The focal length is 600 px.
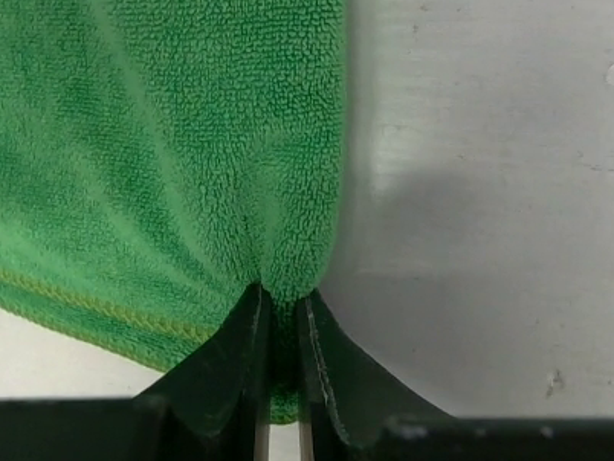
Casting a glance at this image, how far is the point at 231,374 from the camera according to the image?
90mm

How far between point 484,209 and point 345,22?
0.05 m

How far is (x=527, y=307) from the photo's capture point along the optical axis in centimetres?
13.0

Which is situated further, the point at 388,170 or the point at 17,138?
the point at 17,138

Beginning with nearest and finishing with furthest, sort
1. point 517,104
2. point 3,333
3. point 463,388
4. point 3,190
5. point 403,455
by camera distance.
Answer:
point 403,455 < point 517,104 < point 463,388 < point 3,190 < point 3,333

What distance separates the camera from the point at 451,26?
0.12 m

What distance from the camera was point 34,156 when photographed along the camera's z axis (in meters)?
0.16

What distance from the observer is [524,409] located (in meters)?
0.14

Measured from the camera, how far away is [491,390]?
13.9 centimetres

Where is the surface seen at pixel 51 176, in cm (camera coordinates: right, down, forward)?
(-7.0, -1.5, 16.2)

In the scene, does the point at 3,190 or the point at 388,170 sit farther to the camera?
the point at 3,190

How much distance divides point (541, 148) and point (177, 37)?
81 millimetres

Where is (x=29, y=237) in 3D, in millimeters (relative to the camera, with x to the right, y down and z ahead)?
(-81, 2, 172)

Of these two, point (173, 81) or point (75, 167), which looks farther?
point (75, 167)

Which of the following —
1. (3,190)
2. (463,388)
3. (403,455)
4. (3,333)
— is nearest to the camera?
(403,455)

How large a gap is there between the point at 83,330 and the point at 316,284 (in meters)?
0.08

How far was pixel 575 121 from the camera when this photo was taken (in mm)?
115

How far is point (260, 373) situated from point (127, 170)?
79mm

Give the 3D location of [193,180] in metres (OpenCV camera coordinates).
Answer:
(-0.027, -0.012, 0.141)

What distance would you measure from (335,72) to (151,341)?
0.09 m

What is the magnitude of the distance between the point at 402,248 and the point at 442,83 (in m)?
0.04

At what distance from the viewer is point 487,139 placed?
12.2 cm

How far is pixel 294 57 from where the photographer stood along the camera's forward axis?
0.414ft
